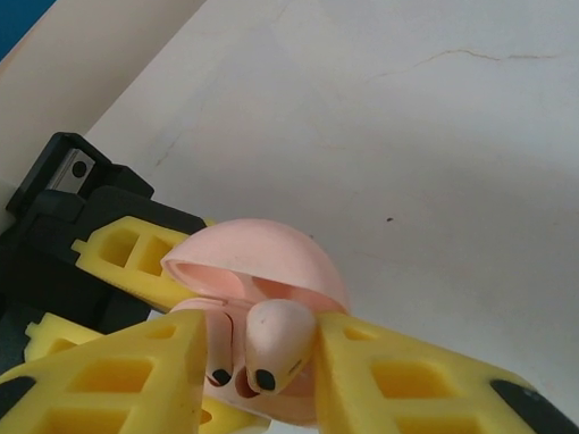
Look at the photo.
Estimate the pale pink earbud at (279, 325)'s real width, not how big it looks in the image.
Around 13mm, I'd say.
